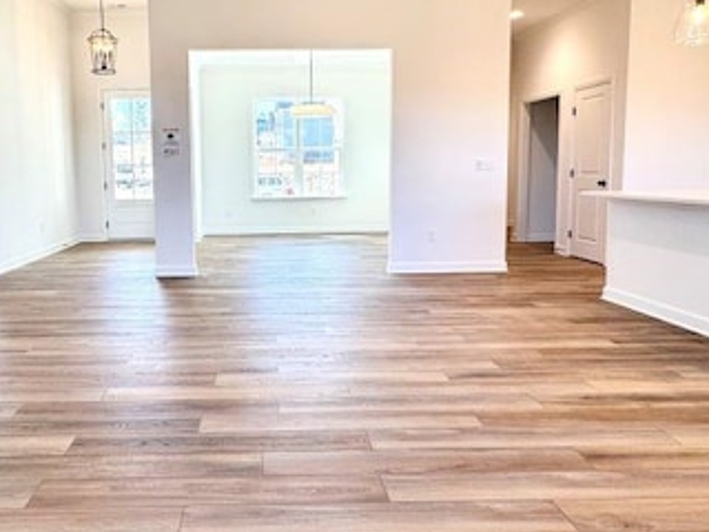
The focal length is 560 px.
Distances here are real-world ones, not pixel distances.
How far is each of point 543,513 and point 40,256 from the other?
672 cm

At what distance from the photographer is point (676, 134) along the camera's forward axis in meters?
6.40

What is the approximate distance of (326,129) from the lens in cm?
944

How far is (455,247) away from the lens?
6163mm

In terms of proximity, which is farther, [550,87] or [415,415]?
[550,87]

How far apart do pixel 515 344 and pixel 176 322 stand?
230 centimetres

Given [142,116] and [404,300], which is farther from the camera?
[142,116]

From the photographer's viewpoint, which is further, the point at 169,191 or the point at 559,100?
the point at 559,100

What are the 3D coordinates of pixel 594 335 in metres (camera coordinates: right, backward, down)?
(1.49, -3.98, 0.42)

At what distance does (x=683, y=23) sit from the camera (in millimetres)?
4260

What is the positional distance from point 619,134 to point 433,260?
2.42 m

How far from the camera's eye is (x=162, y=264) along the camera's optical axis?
5687mm

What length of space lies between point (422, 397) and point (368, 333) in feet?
3.53

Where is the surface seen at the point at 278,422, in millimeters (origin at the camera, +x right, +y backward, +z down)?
(-360, -2471, 674)

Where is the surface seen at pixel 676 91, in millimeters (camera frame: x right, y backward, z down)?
(3249, -6343, -1853)

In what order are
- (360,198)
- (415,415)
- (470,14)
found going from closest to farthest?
(415,415) < (470,14) < (360,198)

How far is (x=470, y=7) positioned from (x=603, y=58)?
6.10 feet

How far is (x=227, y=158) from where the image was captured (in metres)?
9.12

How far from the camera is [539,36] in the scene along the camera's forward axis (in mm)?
7984

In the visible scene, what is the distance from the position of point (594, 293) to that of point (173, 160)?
13.5 feet

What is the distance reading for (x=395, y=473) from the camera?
2.13 metres

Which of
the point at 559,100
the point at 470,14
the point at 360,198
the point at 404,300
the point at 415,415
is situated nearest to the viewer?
the point at 415,415

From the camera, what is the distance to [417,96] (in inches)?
228
